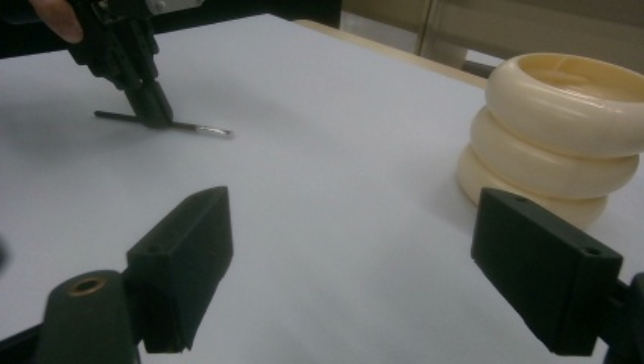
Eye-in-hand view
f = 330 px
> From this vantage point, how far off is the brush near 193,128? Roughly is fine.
318 mm.
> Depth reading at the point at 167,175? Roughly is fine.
269 mm.
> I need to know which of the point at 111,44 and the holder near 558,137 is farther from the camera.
The point at 111,44.
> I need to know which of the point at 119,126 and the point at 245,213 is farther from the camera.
The point at 119,126.
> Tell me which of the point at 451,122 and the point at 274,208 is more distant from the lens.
The point at 451,122.
